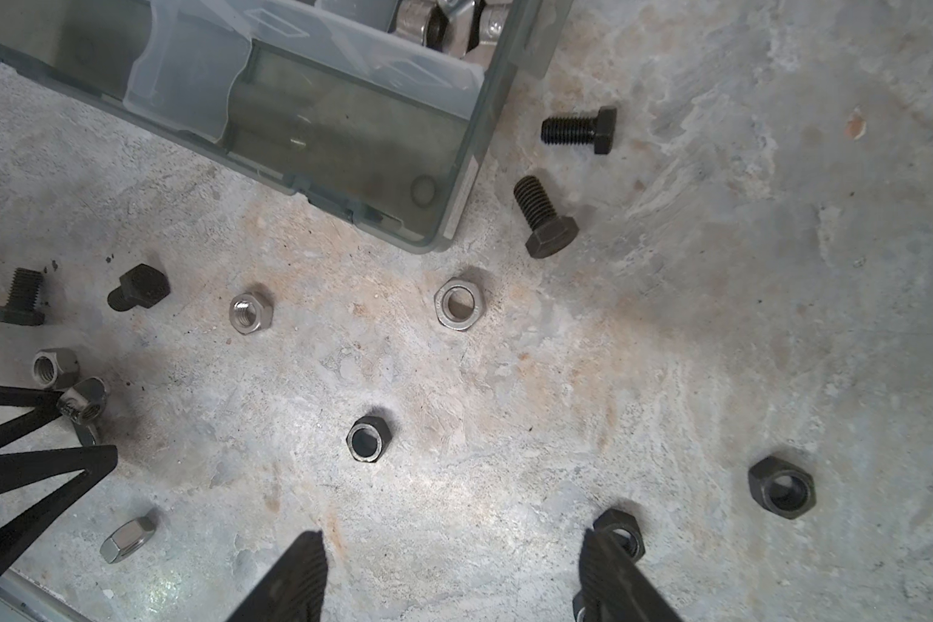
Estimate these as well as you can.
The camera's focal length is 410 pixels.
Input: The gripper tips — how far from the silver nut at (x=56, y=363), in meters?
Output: Around 0.306 meters
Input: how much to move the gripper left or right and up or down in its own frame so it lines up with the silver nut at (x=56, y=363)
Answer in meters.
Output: Left by 0.251 meters and down by 0.052 meters
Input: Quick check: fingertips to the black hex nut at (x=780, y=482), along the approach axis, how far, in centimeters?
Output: Around 6.8 centimeters
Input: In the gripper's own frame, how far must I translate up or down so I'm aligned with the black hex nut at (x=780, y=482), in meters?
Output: Down by 0.052 meters
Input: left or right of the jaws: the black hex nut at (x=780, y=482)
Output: Right
